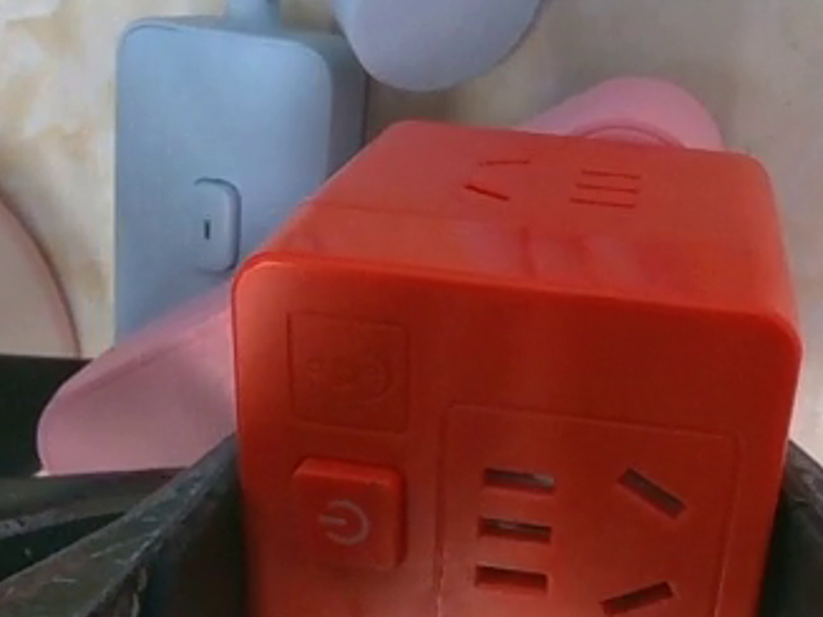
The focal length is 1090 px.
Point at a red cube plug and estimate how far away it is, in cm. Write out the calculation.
Pixel: (509, 424)
Edges: (238, 388), (784, 466)
Size in the image = sqrt((784 - 238)^2 + (466 - 388)^2) = 552 px
Actual size ≈ 5.7 cm
Distance from the camera = focal length * actual size / size in the image = 1090 * 5.7 / 552 = 11.3 cm
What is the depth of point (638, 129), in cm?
18.9
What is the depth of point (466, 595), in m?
0.120
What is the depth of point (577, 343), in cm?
10.8
